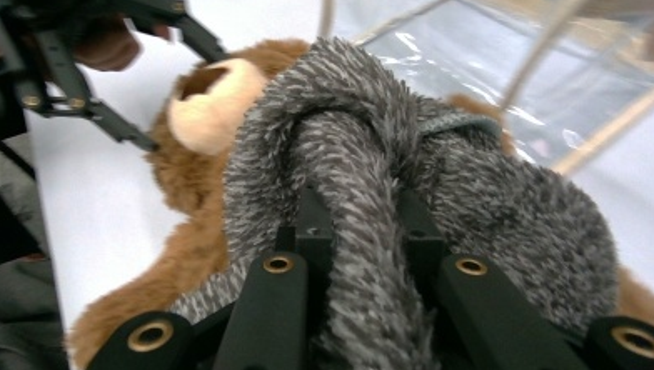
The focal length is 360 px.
The photo places the spot at pixel <234, 274> at a depth of 9.1 cm.
The distance between the lens and the spot at pixel <536, 225> is 9.6 cm.
Of the pair the spot at pixel <394, 212> and the spot at pixel <601, 200>, the one farther out is the spot at pixel <601, 200>.
Of the spot at pixel <20, 204> and the spot at pixel <376, 257>, the shallower in depth is the spot at pixel <376, 257>.
Measured point to point, the spot at pixel <234, 274> and the spot at pixel <601, 200> are 26.6 cm apart.
Straight-line distance, the spot at pixel <394, 212> to the spot at pixel <20, 204>: 161.4 cm.
The depth of the spot at pixel <9, 265> is 37.8 cm.
